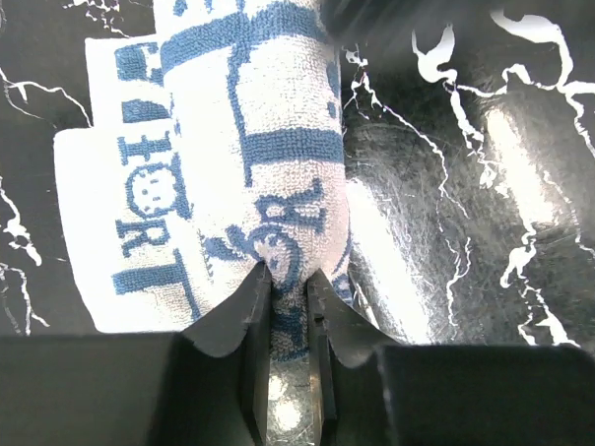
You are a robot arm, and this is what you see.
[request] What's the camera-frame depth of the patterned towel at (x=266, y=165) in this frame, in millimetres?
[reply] 123
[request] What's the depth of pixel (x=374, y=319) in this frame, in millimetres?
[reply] 186
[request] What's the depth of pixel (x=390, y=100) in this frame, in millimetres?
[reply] 179
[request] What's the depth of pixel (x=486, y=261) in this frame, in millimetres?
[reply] 182
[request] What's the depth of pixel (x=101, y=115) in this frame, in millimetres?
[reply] 181
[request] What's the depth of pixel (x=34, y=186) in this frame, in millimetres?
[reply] 189
